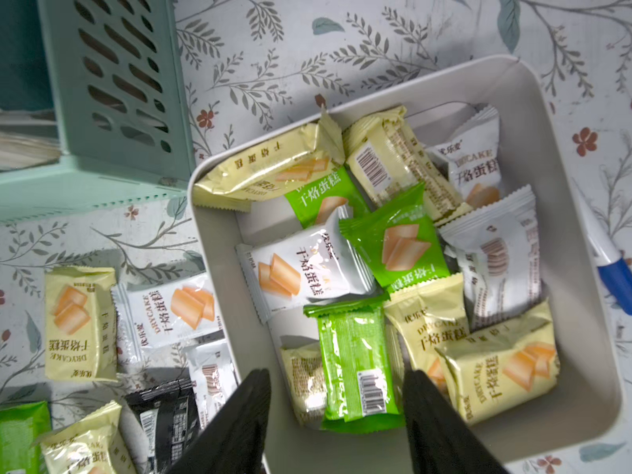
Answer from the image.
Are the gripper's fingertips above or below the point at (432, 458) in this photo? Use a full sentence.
The gripper's fingertips appear above the point at (432, 458) in the photo.

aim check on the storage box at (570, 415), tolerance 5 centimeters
No

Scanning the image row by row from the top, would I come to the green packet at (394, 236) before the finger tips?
Yes.

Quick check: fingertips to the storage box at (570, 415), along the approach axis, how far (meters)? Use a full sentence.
Along where the gripper points, the separation between its tips and the storage box at (570, 415) is 0.024 meters.

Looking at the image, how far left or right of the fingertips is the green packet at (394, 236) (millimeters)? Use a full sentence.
The sideways correction needed to align the end effector with the green packet at (394, 236) is 30 millimeters right.

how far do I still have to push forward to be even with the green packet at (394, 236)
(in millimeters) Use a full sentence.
In the gripper's forward direction, the gap from the tips to the green packet at (394, 236) measures 71 millimeters.

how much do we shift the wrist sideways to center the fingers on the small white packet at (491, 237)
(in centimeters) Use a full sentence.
Seen from the wrist camera, the small white packet at (491, 237) is offset from the fingertips by 8.4 centimeters right.

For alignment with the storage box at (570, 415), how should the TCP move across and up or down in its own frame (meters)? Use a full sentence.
To line the gripper up with the storage box at (570, 415) in its own frame, it should move 0.122 meters right and 0.056 meters down.

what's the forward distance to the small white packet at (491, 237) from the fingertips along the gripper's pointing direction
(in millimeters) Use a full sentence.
The approach depth from the fingertips to the small white packet at (491, 237) is about 70 millimeters.

